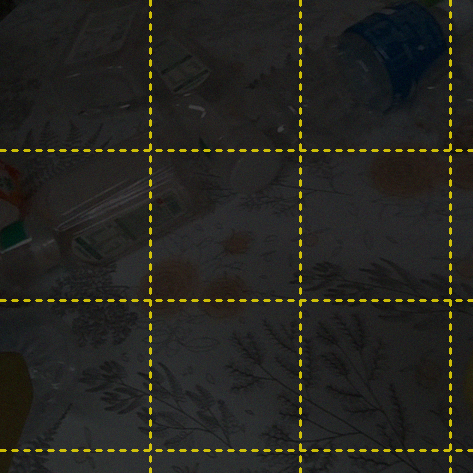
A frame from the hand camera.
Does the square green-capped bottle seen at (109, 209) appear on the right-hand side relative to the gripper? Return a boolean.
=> False
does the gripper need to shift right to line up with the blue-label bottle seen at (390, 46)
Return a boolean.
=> True
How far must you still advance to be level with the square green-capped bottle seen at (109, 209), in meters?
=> ~0.178 m.
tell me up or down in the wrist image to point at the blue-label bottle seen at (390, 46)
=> Up.
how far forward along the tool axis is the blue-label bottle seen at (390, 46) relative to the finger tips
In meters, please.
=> ~0.219 m.
